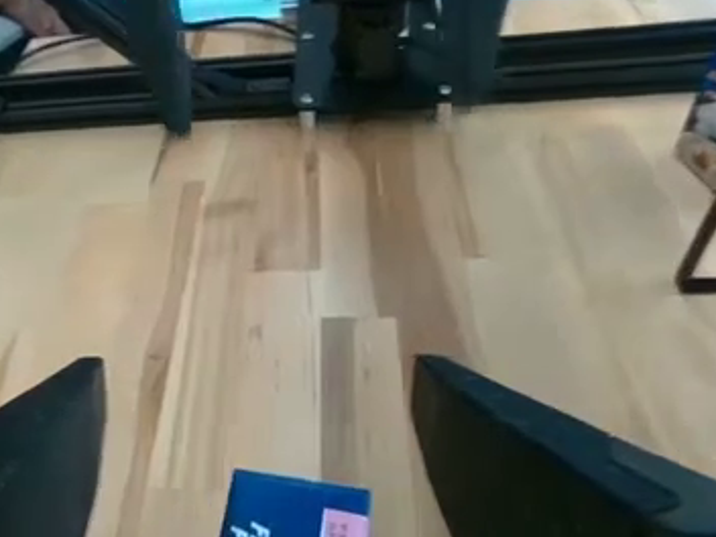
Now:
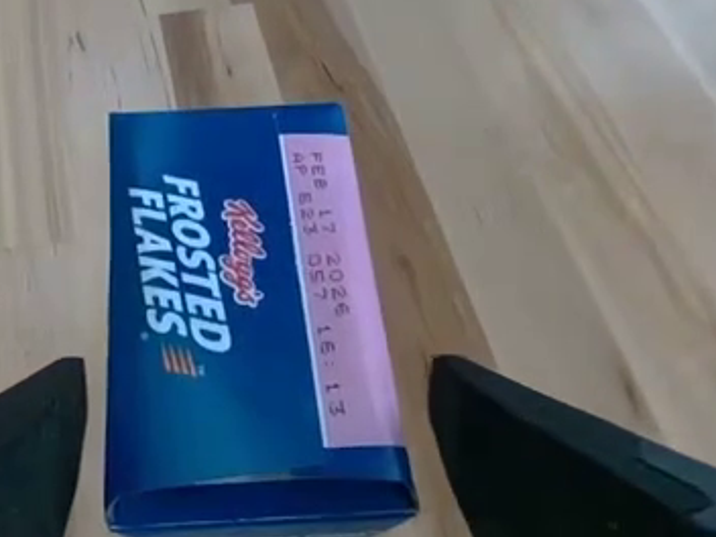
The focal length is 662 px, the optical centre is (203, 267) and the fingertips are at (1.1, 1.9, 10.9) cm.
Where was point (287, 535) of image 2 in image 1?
out of view
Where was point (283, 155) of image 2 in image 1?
[323, 523]
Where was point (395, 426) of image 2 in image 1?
out of view
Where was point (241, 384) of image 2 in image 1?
out of view
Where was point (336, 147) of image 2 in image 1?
[356, 523]
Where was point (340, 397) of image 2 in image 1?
out of view
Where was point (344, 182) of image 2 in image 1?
out of view
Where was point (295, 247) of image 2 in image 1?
out of view
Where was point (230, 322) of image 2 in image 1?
out of view
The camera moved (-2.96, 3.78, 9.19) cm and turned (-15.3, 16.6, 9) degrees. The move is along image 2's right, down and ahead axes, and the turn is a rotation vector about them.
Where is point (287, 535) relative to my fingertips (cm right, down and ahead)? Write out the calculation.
Match in image 1: out of view, so can't triangulate
Depth ~ 9.7 cm
Right of the camera = (x - centre x) * depth / focal length = (287 - 203) * 9.7 / 662 = 1.2 cm
Down from the camera = (y - centre y) * depth / focal length = (535 - 267) * 9.7 / 662 = 3.9 cm
Offset = (right, down, depth) - fingertips = (1.2, 3.9, 9.7) - (1.1, 1.9, 10.9) = (0.1, 2.0, -1.2) cm
Is that point where the fingertips would close? maybe
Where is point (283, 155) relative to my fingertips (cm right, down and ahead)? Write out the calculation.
Match in image 1: (323, 523)
Lens distortion: small
Corrected for the turn = (323, 523) rotated by (15.3, -16.6, -9) degrees = (150, 327)
Disparity in y = 327 - 155 = 172 px
Pixels from centre = 327 - 267 = 60 px
Depth = (focal length * move down - pixels from centre * move ahead) / disparity = (662 * 3.78 - 60 * 9.19) / 172 = (2502.36 - 551.4) / 172 = 1950.96 / 172 = 11.3 cm
Right of the camera = (x - centre x) * depth / focal length = (283 - 203) * 11.3 / 662 = 1.4 cm
Down from the camera = (y - centre y) * depth / focal length = (155 - 267) * 11.3 / 662 = -1.9 cm
Offset = (right, down, depth) - fingertips = (1.4, -1.9, 11.3) - (1.1, 1.9, 10.9) = (0.3, -3.8, 0.4) cm
Is that point where the fingertips would close? no
